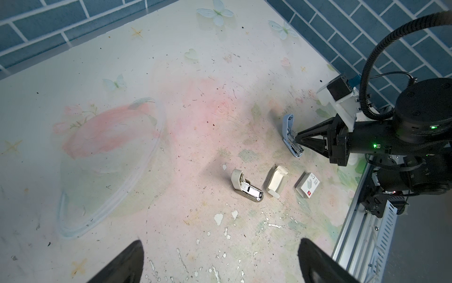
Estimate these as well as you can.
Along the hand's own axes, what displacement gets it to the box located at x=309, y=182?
Right 21.9 cm, down 13.8 cm, forward 24.7 cm.
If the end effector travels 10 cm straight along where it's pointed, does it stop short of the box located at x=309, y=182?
Yep.
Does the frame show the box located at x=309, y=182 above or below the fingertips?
Above.
